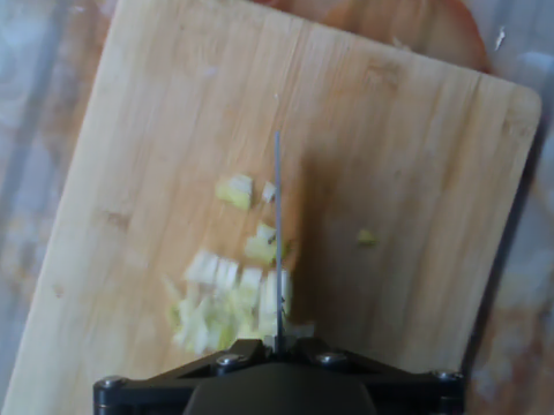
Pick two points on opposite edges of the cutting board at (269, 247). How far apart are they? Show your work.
True size ≈ 23.4 cm
Opposite edges: (65, 190), (477, 307)
Size in the image = √((477 − 65)² + (307 − 190)²) = 428 px
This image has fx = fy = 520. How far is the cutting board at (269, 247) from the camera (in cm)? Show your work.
Depth = focal length × true size ÷ size in the image = 520 × 23.4 ÷ 428 = 28.4 cm
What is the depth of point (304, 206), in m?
0.284
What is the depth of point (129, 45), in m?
0.277
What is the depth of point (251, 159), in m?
0.282
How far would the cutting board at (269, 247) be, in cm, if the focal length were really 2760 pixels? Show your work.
Depth = focal length × true size ÷ size in the image = 2760 × 23.4 ÷ 428 = 150.9 cm
